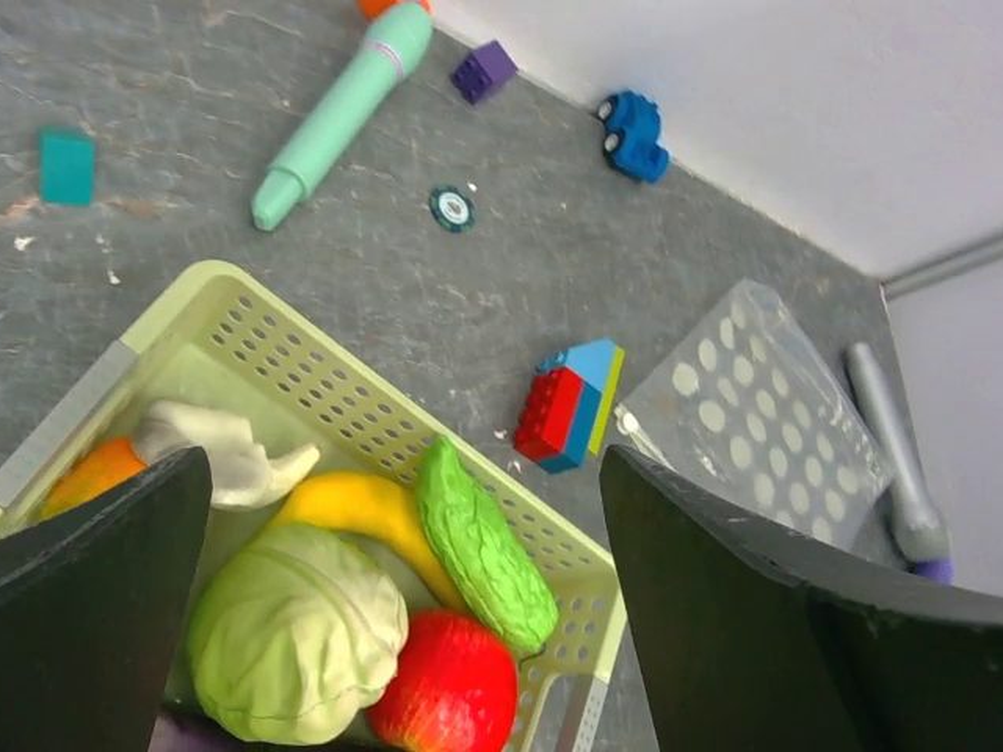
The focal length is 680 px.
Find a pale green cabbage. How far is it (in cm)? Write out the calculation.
Position in the image: (298, 618)
Endpoints: (215, 576), (370, 703)
Span in pixels = √((370 - 215)² + (703 - 576)²) = 200 px
Real span ≈ 8.7 cm
Depth = focal length × real span / span in pixels = 680 × 8.7 / 200 = 29.6 cm
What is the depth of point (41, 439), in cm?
26.0
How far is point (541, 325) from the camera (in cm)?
53.2
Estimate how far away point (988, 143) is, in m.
0.682
